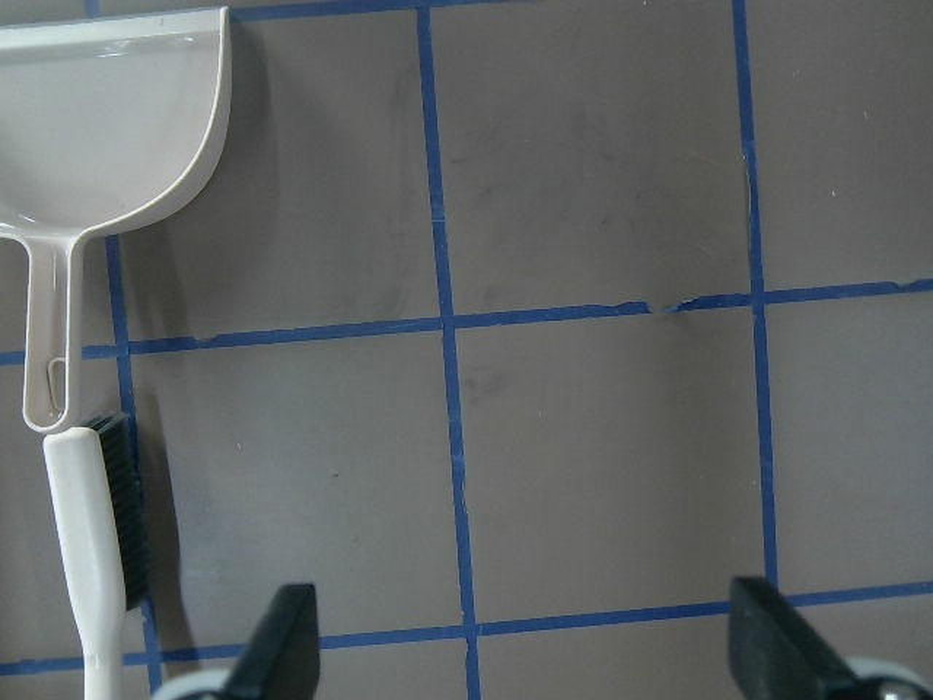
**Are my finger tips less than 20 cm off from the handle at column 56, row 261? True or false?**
False

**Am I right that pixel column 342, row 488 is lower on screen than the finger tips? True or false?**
False

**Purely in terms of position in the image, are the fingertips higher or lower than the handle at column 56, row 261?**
Lower

